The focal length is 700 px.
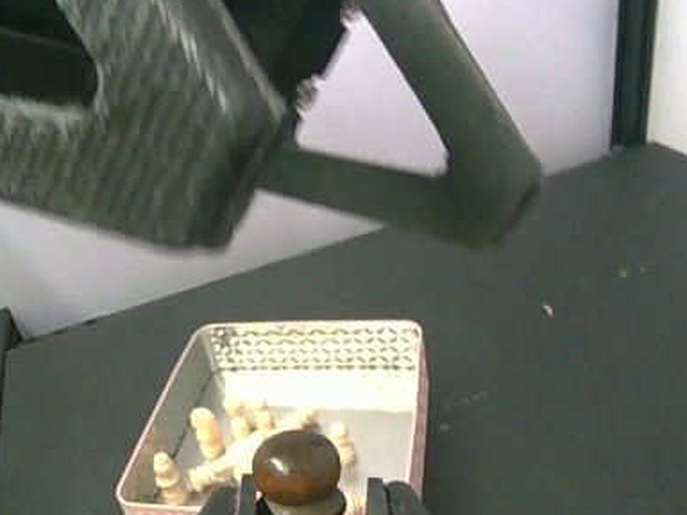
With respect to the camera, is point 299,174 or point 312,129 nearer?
point 299,174

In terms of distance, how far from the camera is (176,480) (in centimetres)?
42.4

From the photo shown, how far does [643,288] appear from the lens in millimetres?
580

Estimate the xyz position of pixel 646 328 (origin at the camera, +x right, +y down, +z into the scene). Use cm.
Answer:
(22.5, 5.3, 53.7)

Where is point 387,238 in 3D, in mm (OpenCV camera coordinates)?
(43, -18, 710)

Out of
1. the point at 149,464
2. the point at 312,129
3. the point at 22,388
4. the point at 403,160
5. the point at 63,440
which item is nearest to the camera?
the point at 149,464

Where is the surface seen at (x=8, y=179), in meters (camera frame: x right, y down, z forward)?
(-0.035, -0.008, 0.070)

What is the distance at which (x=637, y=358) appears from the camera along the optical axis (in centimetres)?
50.9

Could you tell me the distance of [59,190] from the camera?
0.220 feet

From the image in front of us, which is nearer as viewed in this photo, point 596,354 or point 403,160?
point 596,354

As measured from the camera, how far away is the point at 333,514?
86 millimetres

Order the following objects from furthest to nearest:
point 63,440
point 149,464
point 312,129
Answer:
point 312,129 → point 63,440 → point 149,464

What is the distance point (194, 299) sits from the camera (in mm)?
664

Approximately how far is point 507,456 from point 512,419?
0.034 meters

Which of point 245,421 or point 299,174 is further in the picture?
point 245,421

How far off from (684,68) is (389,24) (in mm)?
759

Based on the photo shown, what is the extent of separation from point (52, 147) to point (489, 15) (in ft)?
2.427

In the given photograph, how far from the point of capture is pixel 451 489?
0.432 m

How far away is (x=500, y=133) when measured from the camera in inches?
4.36

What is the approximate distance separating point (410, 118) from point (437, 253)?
171mm

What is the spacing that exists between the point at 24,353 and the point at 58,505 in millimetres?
210

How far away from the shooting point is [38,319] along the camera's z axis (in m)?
0.716

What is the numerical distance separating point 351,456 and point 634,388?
19.8 cm
